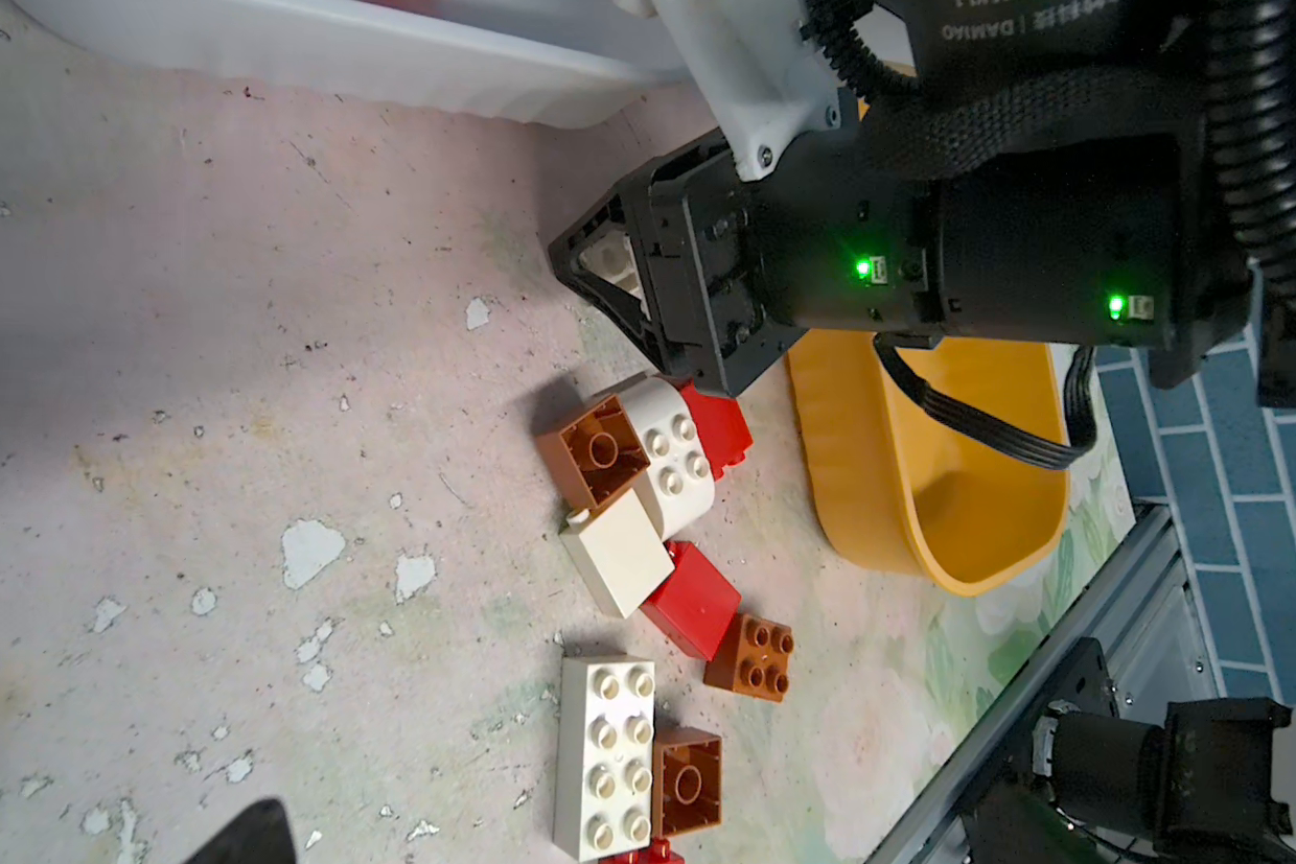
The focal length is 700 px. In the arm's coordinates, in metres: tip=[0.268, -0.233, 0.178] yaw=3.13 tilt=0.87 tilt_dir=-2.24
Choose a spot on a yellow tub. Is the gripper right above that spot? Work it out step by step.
Yellow tub: at (991, 498)
Spot straight below the gripper: (318, 671)
Gap right in the picture ≈ 0.366 m
Gap up in the picture ≈ 0.065 m
Picture right, in the arm's axes = (cos(yaw), sin(yaw)) = (cos(3.13), sin(3.13)) = (-1.000, 0.012)
Picture up, in the arm's axes = (-sin(yaw), cos(yaw)) = (-0.012, -1.000)
Move = gap right · picture right + gap up · picture up = 0.366 · (-1.000, 0.012) + 0.065 · (-0.012, -1.000) = (-0.367, -0.061) m
New position = tip + move = (0.268, -0.233) + (-0.367, -0.061) = (-0.099, -0.294) m
Length of the move = √((-0.367)² + (-0.061)²) = 0.372 m
Lined up (within 0.02 m)? 0.372 ≥ 0.02, so no
